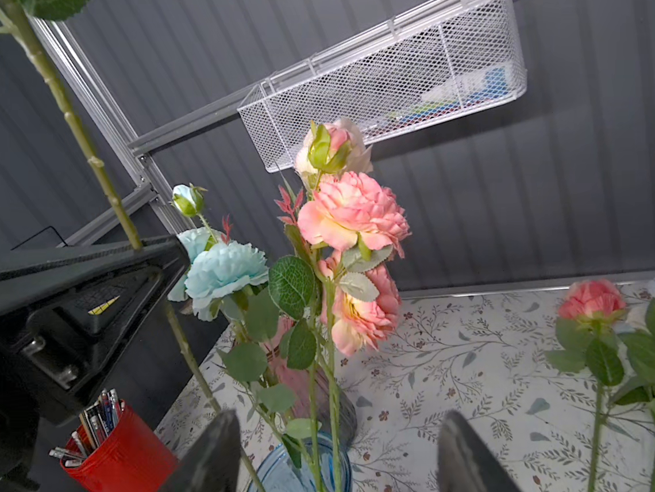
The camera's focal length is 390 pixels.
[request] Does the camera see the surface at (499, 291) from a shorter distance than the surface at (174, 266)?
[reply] No
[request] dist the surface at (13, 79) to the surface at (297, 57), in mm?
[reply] 559
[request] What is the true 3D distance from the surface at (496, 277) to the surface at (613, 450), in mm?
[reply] 333
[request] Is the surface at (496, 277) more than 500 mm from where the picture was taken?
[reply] Yes
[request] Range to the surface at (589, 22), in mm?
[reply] 449
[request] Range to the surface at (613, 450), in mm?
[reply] 440
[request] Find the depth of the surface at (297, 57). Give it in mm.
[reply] 626
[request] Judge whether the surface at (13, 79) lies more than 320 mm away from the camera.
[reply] Yes
